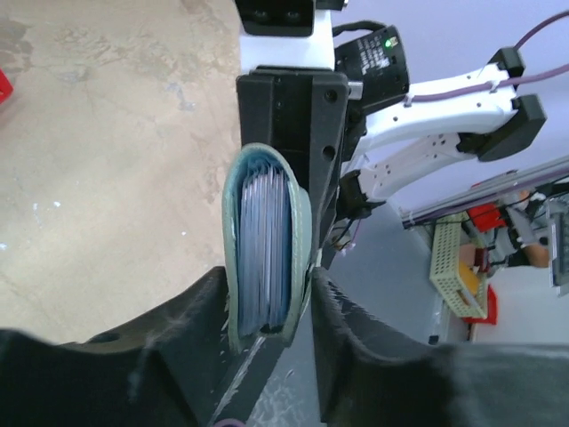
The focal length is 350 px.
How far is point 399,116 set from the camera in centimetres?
36.4

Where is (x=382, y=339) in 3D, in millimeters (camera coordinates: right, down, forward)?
(21, 27, 76)

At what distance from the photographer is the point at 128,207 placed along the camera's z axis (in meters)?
0.470

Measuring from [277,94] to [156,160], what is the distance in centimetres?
36.5

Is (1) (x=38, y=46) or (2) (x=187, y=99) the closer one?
(1) (x=38, y=46)

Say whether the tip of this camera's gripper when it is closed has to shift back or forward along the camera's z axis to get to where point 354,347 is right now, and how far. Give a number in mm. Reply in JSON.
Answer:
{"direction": "back", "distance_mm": 76}

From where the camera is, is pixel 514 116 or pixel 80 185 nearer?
pixel 514 116

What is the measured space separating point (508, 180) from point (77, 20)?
910mm

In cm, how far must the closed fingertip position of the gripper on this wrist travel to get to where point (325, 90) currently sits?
11.3

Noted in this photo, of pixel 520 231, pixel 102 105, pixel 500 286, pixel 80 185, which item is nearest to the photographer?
pixel 80 185

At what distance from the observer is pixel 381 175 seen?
60.0cm

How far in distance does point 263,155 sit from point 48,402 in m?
0.115

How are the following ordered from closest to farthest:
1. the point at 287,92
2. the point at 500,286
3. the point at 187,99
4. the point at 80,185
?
the point at 287,92 < the point at 80,185 < the point at 187,99 < the point at 500,286

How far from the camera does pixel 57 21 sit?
1.576ft

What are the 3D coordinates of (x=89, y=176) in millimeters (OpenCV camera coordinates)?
(-260, -52, 447)

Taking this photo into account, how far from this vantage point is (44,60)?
45.2 cm

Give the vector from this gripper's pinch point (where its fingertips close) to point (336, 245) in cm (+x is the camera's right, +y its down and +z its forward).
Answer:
(11.0, 3.8, 59.8)

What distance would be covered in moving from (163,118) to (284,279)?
0.497 meters

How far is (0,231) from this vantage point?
14.41 inches

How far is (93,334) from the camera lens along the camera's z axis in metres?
0.395

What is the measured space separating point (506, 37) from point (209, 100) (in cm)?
59.0

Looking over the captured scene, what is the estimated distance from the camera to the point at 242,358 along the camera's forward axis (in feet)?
1.679

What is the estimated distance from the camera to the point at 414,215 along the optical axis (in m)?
0.986

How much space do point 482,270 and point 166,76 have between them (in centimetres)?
103.0

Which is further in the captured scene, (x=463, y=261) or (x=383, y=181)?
(x=463, y=261)

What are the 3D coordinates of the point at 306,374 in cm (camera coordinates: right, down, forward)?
(0.4, 3.4, 7.5)

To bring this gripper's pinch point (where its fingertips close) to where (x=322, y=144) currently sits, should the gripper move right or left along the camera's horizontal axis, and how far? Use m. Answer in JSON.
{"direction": "right", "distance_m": 0.028}
